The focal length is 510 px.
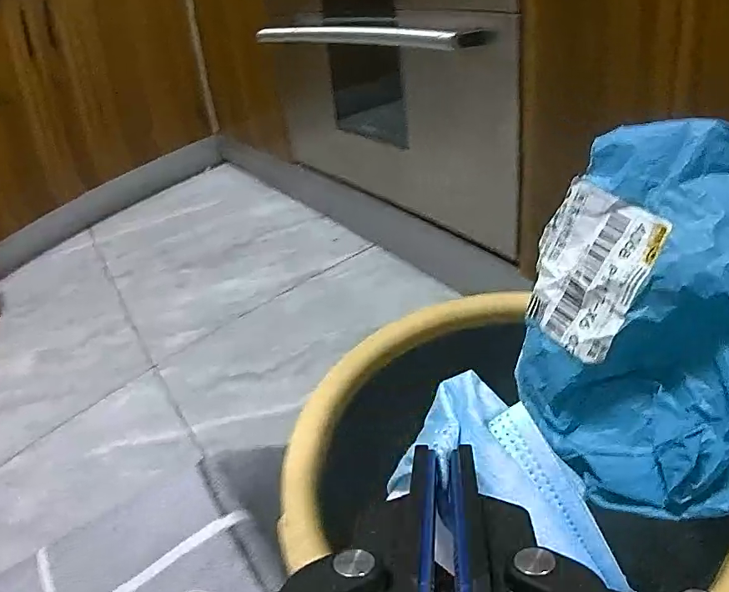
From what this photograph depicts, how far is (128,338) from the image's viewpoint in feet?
2.755

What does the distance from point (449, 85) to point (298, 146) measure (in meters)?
0.483

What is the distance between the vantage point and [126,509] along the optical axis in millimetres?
281

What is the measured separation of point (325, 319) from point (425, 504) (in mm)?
700

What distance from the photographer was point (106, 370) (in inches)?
30.53

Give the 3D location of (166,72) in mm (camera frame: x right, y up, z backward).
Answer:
(-554, 610, -1235)

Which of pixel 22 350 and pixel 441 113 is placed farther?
pixel 22 350

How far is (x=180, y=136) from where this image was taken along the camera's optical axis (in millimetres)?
1348

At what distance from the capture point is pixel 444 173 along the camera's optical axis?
67.7 cm

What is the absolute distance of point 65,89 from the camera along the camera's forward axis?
1.081 metres

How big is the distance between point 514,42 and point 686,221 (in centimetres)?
38.4

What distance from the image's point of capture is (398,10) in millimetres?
596

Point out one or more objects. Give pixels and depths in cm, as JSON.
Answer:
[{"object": "light blue face mask", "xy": [511, 459], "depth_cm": 12.0}, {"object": "grey tiled floor", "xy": [127, 284], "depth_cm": 99.1}, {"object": "bin", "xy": [309, 426], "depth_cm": 27.4}, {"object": "white barcode label", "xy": [597, 273], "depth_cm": 20.8}]

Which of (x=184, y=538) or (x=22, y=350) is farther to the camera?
(x=22, y=350)

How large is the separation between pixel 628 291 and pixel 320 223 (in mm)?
895

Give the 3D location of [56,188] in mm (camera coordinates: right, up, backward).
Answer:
(-834, 298, -1179)

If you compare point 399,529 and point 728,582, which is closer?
point 399,529

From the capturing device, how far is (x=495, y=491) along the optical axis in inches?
4.50
